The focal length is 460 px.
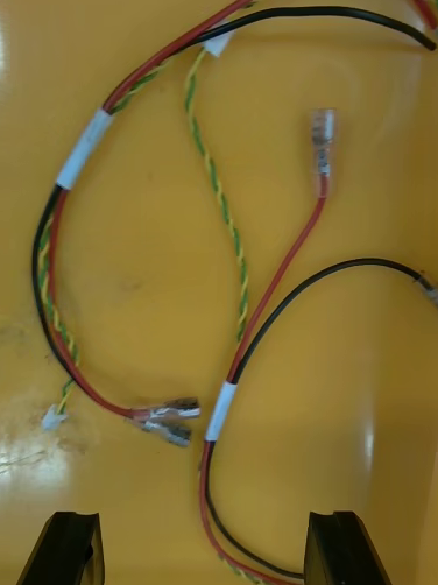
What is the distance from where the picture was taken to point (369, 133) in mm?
130

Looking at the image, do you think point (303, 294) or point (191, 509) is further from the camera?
point (191, 509)

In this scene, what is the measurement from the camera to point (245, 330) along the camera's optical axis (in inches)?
5.79

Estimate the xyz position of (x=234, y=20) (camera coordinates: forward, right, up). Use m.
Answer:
(0.118, 0.004, 0.069)

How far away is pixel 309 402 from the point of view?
15.6cm

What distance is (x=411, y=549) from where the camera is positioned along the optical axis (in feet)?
0.583

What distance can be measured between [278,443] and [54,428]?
0.079 meters

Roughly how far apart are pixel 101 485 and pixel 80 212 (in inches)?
3.91

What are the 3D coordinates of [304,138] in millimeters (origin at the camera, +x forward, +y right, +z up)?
(130, 24, 43)

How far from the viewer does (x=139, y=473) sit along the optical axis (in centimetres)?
16.4

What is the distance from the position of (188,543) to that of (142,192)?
0.133 m

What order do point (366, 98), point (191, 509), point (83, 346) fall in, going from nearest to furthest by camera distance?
point (366, 98), point (83, 346), point (191, 509)

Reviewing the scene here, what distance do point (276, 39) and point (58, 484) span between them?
0.162 m

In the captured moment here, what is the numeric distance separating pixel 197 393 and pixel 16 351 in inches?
2.41

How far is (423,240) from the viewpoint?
0.457 ft

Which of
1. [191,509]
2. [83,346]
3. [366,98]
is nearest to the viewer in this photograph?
[366,98]

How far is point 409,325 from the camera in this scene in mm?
148

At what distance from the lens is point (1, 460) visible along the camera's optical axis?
0.532 feet

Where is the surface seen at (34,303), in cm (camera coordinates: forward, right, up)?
(14.4, -5.8, -0.4)

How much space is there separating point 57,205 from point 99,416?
72 mm

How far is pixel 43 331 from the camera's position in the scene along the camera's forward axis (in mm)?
147

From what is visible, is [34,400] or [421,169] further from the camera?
[34,400]
